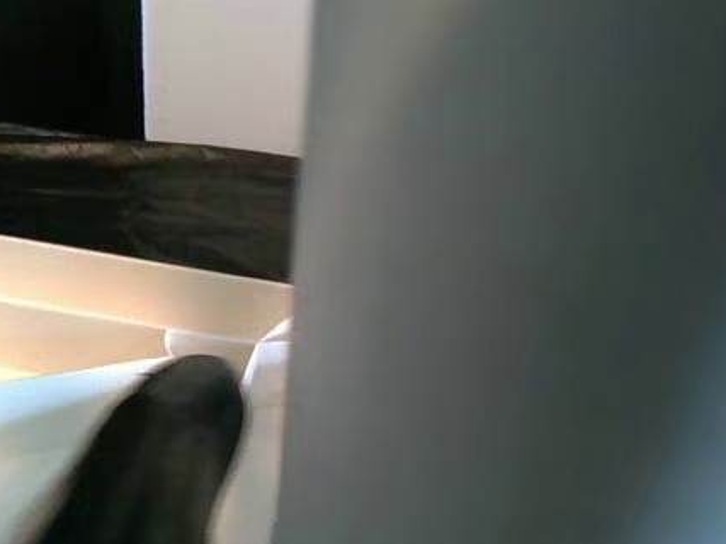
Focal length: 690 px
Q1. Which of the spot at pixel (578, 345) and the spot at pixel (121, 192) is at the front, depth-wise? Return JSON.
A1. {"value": "spot at pixel (578, 345)"}

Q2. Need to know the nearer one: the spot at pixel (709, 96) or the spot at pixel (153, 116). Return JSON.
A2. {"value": "spot at pixel (709, 96)"}

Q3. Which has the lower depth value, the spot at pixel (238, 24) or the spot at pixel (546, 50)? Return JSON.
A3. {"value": "spot at pixel (546, 50)"}

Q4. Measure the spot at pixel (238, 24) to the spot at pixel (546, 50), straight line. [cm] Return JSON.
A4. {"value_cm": 49.5}

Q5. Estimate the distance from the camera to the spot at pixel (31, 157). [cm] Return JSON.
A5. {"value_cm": 50.3}

